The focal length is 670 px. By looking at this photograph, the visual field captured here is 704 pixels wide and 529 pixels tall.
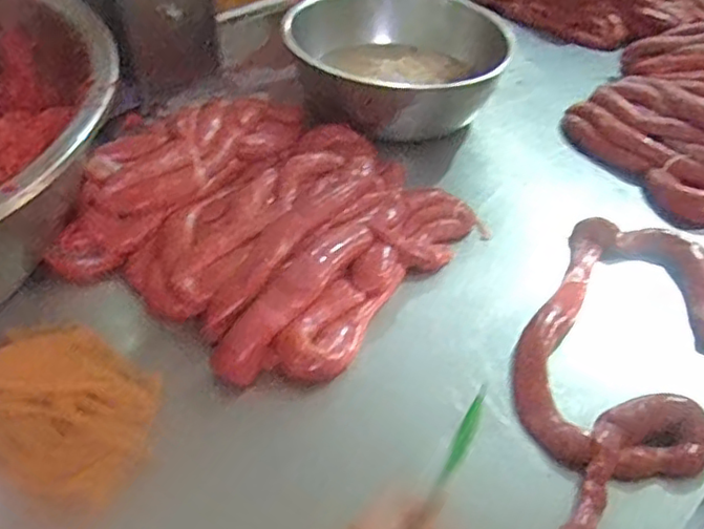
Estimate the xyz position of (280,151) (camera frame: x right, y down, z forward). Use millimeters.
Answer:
(-93, -147, 878)

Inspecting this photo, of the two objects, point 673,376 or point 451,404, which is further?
point 673,376

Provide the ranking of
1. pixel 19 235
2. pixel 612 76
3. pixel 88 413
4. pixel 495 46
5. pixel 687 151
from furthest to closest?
1. pixel 612 76
2. pixel 495 46
3. pixel 687 151
4. pixel 19 235
5. pixel 88 413

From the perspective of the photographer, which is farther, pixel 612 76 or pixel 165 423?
pixel 612 76

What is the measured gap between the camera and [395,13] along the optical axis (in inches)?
42.07

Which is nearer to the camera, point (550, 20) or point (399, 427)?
point (399, 427)

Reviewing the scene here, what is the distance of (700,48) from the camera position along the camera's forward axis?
1.019 meters

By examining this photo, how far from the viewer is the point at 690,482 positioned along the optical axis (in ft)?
1.878

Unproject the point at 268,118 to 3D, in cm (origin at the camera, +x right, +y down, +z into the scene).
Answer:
(-10.9, -19.1, 87.8)

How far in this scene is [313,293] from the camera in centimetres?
66.4

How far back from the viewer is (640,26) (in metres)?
1.249

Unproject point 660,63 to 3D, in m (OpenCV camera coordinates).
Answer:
(0.479, -0.312, 1.027)

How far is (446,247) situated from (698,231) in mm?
349

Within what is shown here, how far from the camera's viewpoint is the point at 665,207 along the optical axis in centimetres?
90.5

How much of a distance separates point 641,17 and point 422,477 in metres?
1.023

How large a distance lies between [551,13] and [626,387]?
2.397 feet

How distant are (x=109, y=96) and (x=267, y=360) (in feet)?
0.965

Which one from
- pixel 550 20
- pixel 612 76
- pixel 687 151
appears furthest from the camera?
pixel 550 20

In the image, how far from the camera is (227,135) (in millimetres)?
841

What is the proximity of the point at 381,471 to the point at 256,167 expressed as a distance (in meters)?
0.423

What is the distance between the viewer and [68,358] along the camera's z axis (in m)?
0.593

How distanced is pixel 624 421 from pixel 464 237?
0.302 meters

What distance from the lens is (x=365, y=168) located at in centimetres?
82.4
